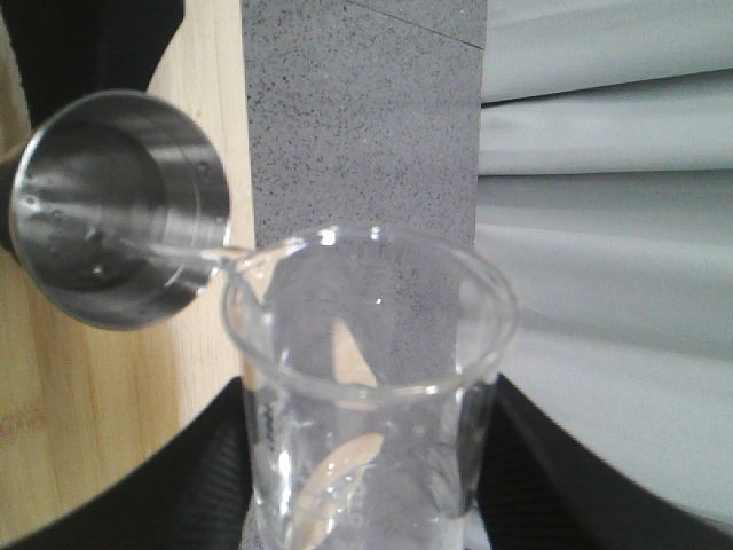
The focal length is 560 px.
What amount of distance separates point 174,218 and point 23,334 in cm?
13.2

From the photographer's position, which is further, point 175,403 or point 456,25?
point 456,25

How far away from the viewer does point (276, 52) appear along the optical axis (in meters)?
0.332

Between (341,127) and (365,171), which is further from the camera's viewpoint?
(365,171)

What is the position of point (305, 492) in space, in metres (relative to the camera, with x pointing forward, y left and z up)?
(0.090, 0.010, -0.036)

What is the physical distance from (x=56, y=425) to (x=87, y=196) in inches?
5.96

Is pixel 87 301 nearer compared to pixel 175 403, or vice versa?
pixel 87 301

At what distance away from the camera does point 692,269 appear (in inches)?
18.15

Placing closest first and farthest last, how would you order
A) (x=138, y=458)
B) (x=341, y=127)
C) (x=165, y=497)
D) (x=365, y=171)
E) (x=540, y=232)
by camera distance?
(x=165, y=497) → (x=138, y=458) → (x=341, y=127) → (x=365, y=171) → (x=540, y=232)

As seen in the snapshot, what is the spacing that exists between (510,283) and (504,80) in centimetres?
19.4

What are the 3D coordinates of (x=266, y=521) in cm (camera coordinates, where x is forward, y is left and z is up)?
(10.9, 2.0, -5.0)

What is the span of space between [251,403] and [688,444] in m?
0.502

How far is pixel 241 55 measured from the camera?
28.8 cm

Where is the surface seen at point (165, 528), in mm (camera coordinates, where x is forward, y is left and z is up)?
(66, 24, -31)

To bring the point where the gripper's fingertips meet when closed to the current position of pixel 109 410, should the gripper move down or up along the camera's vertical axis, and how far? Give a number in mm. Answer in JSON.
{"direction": "down", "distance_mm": 35}

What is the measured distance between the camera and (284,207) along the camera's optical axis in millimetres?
352

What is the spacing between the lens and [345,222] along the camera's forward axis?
403mm

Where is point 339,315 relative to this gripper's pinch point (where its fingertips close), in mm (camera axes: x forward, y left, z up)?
(7, 8, 20)

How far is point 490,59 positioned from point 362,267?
468mm

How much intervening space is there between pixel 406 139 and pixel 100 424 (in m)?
0.304

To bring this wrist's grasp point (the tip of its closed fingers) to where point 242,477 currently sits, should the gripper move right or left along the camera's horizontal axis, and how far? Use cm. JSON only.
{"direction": "left", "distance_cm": 2.3}

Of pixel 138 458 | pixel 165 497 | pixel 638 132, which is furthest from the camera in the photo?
pixel 638 132

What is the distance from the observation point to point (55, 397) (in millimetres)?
235

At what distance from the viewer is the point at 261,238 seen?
0.338 metres

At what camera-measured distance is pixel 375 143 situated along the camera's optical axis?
1.382ft

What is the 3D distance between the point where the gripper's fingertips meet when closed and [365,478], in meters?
0.027

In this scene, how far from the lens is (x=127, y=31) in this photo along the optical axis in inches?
5.12
